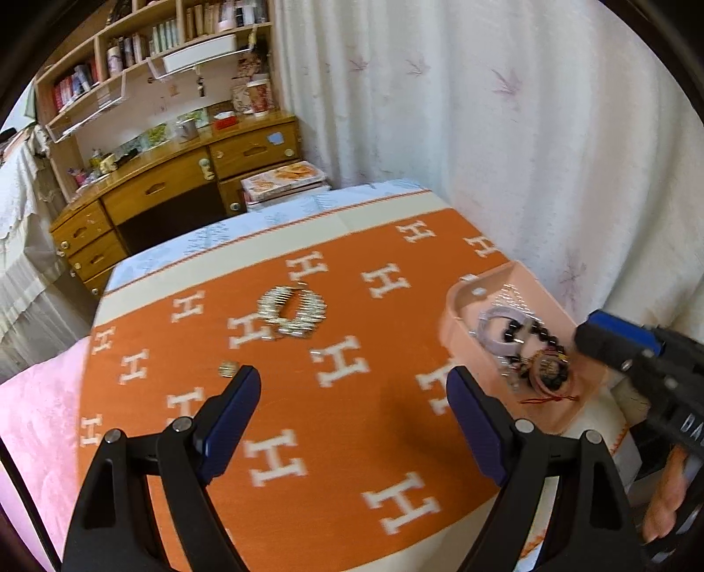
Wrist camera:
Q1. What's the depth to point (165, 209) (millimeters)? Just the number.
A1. 872

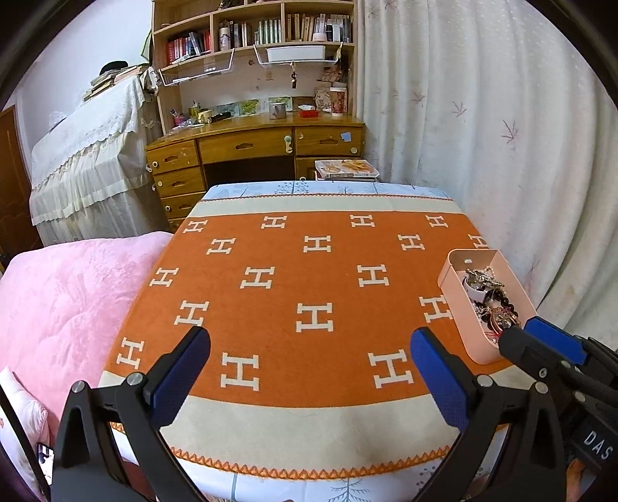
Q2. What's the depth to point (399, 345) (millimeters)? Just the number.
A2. 264

